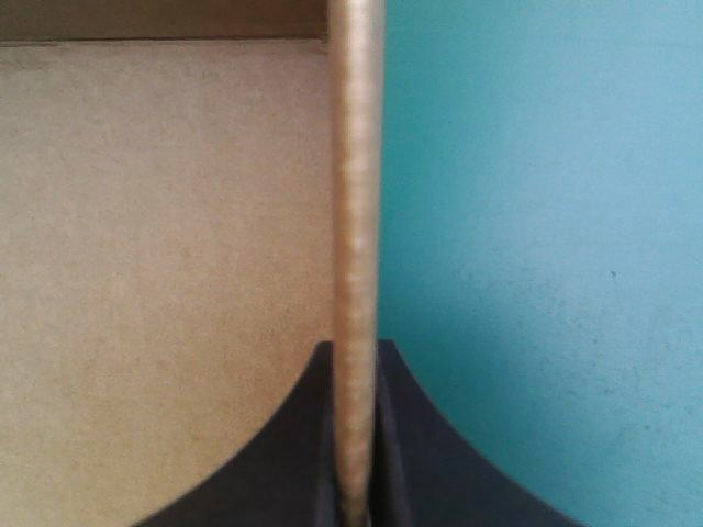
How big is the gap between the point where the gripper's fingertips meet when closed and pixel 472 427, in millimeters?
242

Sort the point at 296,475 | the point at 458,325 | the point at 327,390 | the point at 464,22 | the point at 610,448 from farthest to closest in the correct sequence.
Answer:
the point at 464,22, the point at 458,325, the point at 610,448, the point at 327,390, the point at 296,475

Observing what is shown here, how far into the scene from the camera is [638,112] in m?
0.36

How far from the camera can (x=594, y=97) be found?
372 millimetres

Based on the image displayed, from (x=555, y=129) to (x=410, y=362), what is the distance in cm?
18.8

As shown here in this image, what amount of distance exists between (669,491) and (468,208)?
200mm

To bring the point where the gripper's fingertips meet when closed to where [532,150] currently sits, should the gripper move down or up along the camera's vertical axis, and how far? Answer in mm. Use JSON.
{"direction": "up", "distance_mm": 92}

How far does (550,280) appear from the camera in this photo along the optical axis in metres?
0.35

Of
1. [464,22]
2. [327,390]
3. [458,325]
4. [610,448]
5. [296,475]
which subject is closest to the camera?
[296,475]

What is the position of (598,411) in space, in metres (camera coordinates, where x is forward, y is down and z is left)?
(0.316, 0.100, -0.143)

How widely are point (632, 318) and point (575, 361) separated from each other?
4.2 cm

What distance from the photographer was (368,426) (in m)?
0.08

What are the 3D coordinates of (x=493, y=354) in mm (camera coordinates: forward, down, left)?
(345, 74, -91)

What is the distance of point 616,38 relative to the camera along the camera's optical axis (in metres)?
0.38

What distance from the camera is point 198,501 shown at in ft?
0.21

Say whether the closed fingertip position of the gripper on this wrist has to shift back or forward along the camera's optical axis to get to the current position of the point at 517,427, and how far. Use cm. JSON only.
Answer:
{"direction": "forward", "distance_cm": 20.6}

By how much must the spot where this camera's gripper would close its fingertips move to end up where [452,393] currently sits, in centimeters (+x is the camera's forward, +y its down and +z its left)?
(22.4, 6.7, -6.3)

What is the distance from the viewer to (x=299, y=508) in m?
0.06

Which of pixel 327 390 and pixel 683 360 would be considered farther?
pixel 683 360

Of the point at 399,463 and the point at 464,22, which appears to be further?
the point at 464,22

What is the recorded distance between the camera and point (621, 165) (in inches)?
13.88

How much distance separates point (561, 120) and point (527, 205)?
6.6 centimetres

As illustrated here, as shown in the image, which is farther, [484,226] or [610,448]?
[484,226]

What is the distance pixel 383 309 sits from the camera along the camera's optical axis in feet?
1.25

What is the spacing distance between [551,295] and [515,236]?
45mm

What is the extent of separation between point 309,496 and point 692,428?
31.0 centimetres

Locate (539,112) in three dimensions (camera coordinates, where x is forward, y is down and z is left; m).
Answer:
(0.382, -0.088, -0.133)
